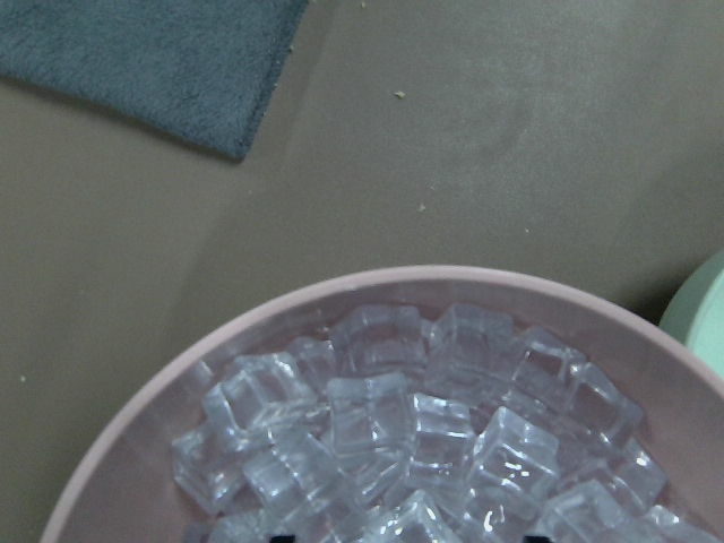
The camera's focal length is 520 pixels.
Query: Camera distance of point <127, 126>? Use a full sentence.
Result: Point <127, 126> sits 224 millimetres from the camera.
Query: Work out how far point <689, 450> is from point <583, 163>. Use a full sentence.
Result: The distance from point <689, 450> to point <583, 163> is 125 millimetres.
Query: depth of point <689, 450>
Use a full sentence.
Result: The estimated depth of point <689, 450> from the camera is 152 millimetres.
